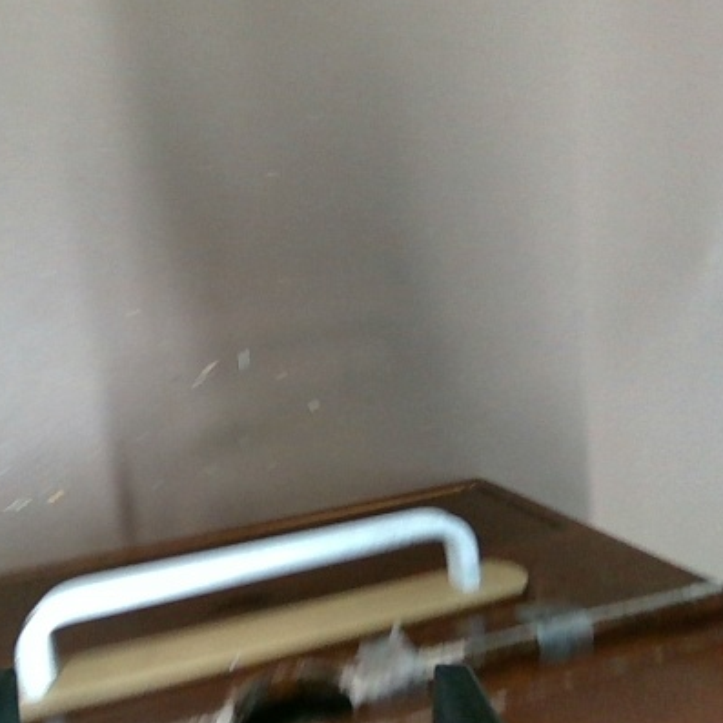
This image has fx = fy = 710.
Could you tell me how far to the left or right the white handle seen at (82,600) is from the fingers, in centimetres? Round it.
left 5 centimetres
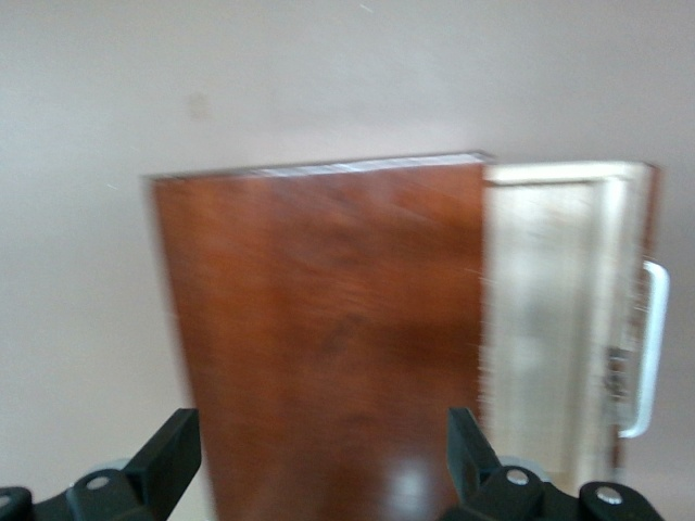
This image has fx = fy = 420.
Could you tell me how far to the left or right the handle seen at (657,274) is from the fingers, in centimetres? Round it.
right 26 centimetres
